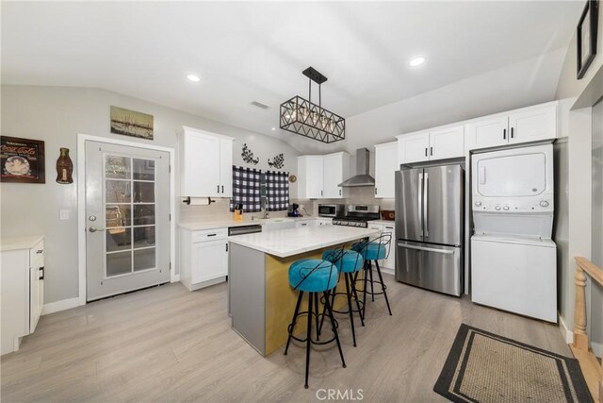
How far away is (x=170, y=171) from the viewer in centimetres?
351

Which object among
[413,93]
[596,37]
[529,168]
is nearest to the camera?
[596,37]

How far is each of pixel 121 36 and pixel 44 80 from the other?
1395 millimetres

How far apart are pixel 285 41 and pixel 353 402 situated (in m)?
2.91

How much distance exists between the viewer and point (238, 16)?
1.78 metres

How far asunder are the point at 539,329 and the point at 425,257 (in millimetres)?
1262

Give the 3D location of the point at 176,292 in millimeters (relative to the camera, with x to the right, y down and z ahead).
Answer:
(-1800, 1304, 3213)

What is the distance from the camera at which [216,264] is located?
3.45m

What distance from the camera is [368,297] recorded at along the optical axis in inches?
120

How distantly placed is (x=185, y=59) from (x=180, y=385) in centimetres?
291

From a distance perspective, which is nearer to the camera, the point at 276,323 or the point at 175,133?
the point at 276,323

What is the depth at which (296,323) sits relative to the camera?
210 cm

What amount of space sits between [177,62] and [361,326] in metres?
3.40

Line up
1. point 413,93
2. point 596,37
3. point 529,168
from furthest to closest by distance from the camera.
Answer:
point 413,93 > point 529,168 > point 596,37

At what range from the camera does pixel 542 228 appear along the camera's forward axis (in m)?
2.57

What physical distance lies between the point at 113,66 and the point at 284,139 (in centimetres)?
328

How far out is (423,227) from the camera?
3.26m

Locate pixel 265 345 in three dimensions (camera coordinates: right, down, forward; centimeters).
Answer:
(-31, 122, 188)

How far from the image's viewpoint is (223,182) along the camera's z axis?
12.7 ft

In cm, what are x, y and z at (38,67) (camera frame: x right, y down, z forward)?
(-263, -133, 222)

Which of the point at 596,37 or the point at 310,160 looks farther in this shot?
the point at 310,160

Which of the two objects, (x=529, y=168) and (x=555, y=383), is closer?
(x=555, y=383)

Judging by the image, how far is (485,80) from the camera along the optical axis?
2691 millimetres
